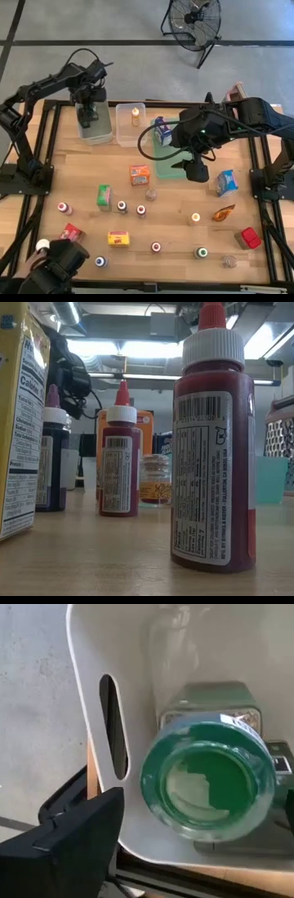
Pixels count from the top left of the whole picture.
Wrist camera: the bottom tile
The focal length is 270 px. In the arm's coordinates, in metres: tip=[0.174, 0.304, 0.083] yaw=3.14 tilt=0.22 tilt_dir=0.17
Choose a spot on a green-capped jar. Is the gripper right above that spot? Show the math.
Green-capped jar: at (207, 783)
Spot straight below the gripper: (203, 799)
Gap right in the image ≈ 0.003 m
Gap up in the image ≈ 0.017 m
Image right, in the arm's axes = (cos(yaw), sin(yaw)) = (cos(3.14), sin(3.14)) = (-1.000, 0.002)
Image up, in the arm's axes = (-sin(yaw), cos(yaw)) = (-0.002, -1.000)
Move = gap right × image right + gap up × image up = 0.003 × (-1.000, 0.002) + 0.017 × (-0.002, -1.000) = (-0.003, -0.017) m
New position = tip + move = (0.174, 0.304) + (-0.003, -0.017) = (0.171, 0.287) m
Length of the move = √((-0.003)² + (-0.017)²) = 0.017 m
Lined up (within 0.02 m)? 0.017 < 0.02, so yes
